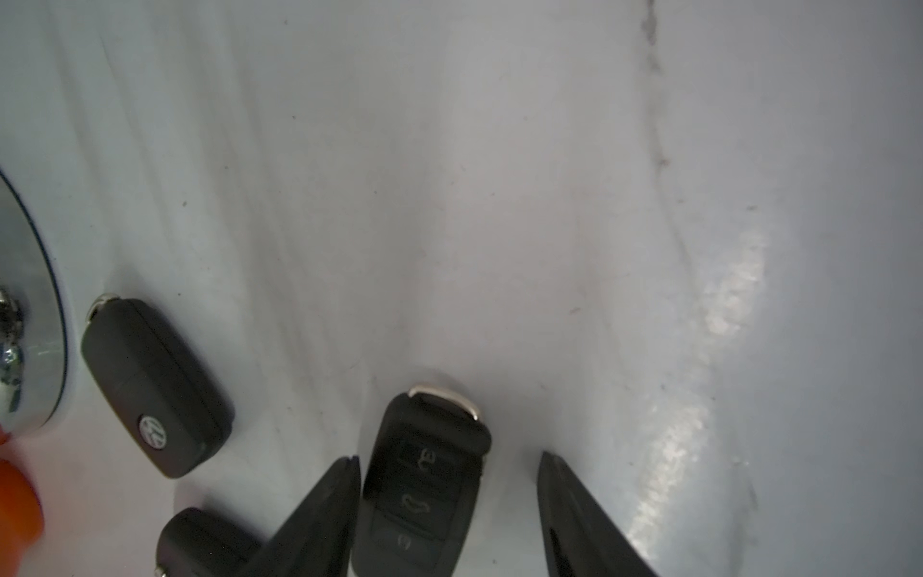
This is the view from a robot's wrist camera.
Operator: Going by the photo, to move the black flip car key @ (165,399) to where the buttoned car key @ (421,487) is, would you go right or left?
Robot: Right
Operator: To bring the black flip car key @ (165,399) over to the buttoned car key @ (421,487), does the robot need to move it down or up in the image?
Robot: Down
